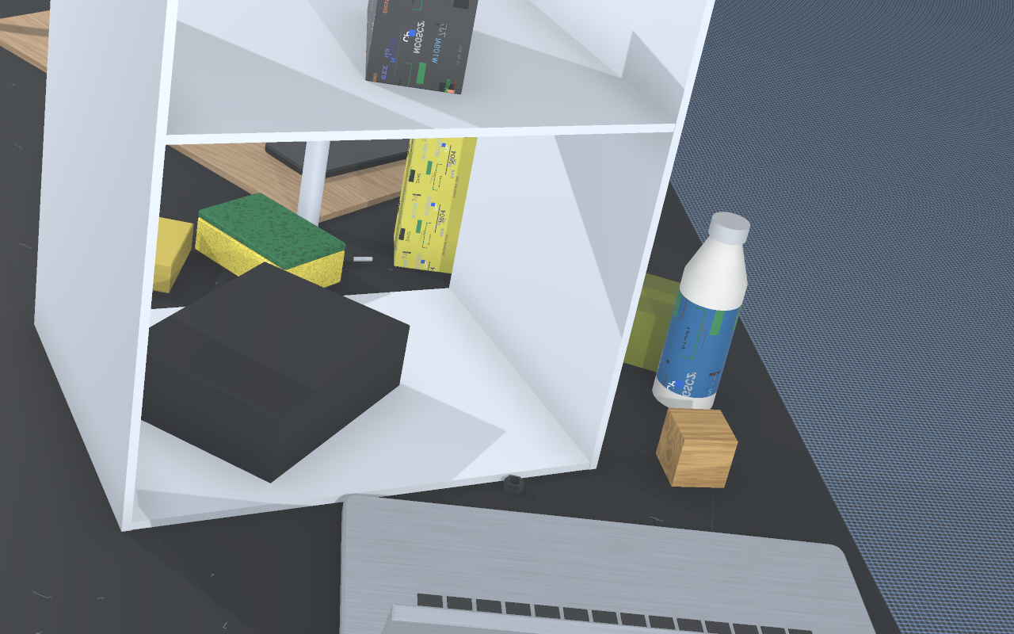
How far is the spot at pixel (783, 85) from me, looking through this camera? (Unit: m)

4.732

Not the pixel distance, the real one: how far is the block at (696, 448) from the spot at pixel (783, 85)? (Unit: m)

3.647

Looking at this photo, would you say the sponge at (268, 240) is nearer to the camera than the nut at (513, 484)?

No.

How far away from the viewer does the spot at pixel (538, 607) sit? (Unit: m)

1.066

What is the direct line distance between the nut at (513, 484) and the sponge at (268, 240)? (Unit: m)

0.330

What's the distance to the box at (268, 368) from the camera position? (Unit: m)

1.162

